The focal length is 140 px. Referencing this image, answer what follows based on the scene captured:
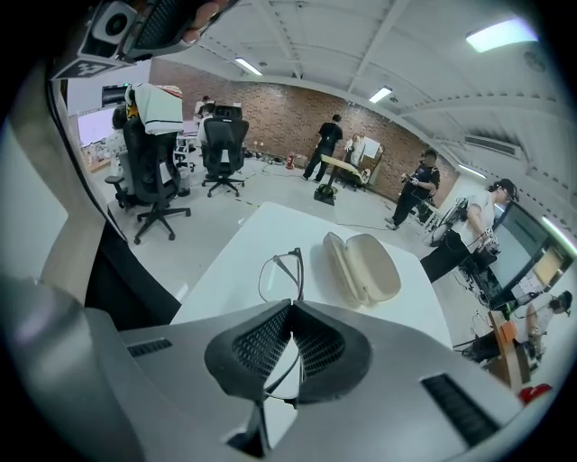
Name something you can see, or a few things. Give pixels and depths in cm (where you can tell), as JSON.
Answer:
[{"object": "glasses", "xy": [280, 275]}, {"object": "case", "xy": [362, 268], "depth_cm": 29.3}]

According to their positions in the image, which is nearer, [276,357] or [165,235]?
[276,357]

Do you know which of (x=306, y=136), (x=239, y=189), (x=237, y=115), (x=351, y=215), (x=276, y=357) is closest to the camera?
(x=276, y=357)

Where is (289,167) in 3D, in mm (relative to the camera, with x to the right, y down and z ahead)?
(-77, -1876, 3587)

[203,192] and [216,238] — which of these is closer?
[216,238]

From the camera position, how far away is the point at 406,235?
95.93 inches

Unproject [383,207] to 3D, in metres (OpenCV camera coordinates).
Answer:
(2.492, -0.723, 3.299)

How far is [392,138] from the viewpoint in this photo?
3130 mm

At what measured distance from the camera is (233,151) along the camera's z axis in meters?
1.481

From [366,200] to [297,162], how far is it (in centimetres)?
227.0

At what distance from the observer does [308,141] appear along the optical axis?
380.3 centimetres

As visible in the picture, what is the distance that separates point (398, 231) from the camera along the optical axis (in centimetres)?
244.9

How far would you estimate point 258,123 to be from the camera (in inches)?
146.79

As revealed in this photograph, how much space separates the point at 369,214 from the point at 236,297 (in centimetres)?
302.5

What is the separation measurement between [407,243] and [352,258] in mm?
2825

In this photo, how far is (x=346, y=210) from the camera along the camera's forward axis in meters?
2.439

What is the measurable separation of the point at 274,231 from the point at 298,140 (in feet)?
15.187

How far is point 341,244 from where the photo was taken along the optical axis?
0.300m
